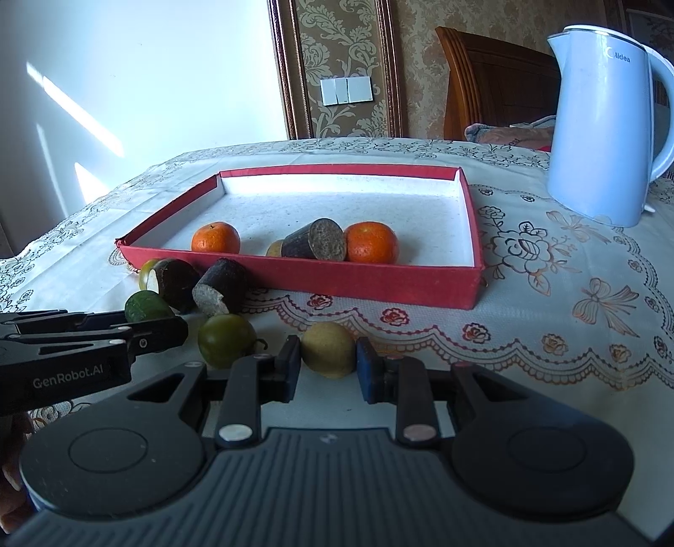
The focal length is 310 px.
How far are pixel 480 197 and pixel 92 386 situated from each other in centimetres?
38.1

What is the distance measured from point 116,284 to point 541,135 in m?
1.315

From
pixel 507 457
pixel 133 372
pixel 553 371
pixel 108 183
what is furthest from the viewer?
pixel 108 183

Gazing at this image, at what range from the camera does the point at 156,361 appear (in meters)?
0.180

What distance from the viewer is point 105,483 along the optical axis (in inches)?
1.33

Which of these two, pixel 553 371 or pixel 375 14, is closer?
pixel 553 371

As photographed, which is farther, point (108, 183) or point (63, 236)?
point (108, 183)

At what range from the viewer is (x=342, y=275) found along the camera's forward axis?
7.83 inches

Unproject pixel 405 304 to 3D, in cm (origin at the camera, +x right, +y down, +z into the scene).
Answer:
(5.2, 2.5, 20.3)

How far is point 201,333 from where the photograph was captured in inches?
6.61

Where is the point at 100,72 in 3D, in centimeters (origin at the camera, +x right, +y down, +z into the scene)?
(-74.7, -64.0, 68.0)

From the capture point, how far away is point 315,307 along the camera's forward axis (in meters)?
0.211

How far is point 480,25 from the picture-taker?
955mm

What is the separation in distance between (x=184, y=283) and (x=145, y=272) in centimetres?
4.5

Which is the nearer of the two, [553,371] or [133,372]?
[553,371]

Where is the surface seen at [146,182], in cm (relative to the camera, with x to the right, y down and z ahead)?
(-40.8, -18.8, 60.8)

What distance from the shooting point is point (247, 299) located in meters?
0.226

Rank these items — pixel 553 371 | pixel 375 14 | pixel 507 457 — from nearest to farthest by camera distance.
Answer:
pixel 507 457 → pixel 553 371 → pixel 375 14

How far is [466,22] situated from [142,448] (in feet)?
5.028

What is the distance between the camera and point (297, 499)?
40 millimetres

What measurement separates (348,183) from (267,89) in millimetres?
721

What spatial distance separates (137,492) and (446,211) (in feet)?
1.045

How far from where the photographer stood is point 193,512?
0.034 meters
